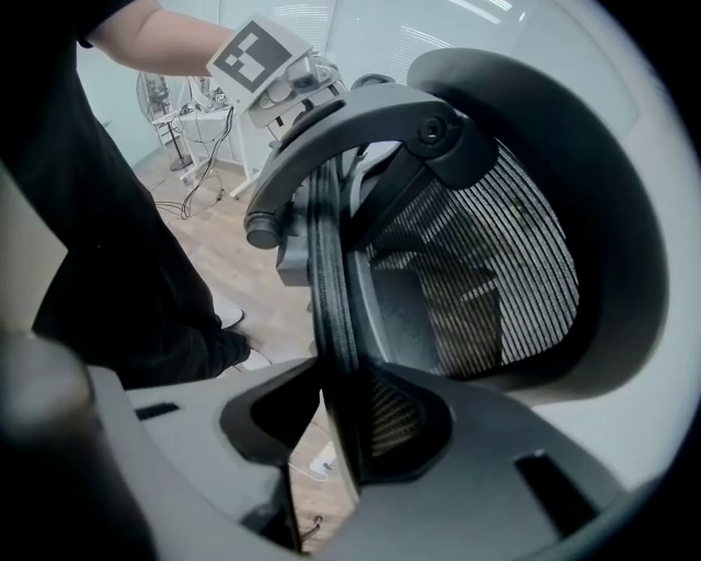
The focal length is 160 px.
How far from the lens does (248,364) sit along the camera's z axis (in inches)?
34.28
